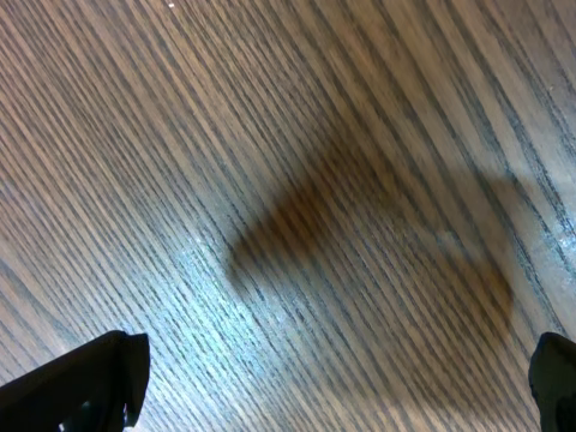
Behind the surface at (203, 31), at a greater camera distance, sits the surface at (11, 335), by 4 centimetres.
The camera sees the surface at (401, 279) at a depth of 11 centimetres.
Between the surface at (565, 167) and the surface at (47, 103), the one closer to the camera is the surface at (565, 167).
